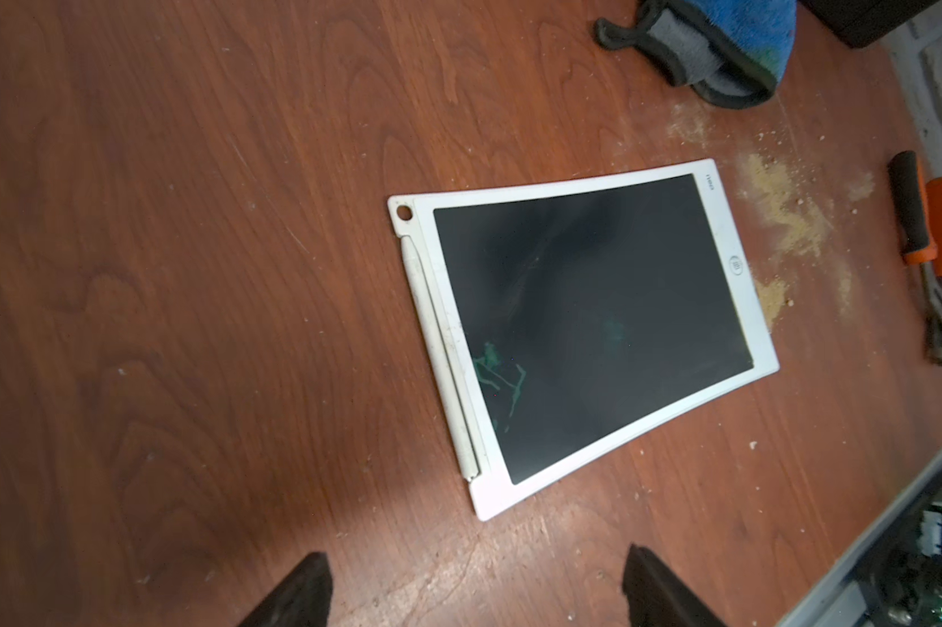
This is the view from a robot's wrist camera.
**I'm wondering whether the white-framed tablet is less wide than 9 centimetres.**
No.

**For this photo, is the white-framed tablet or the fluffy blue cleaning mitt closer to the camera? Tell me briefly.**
The white-framed tablet is the nearer one.

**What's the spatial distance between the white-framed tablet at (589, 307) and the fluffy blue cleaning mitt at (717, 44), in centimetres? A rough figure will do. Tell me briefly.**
Best guess: 22 centimetres.

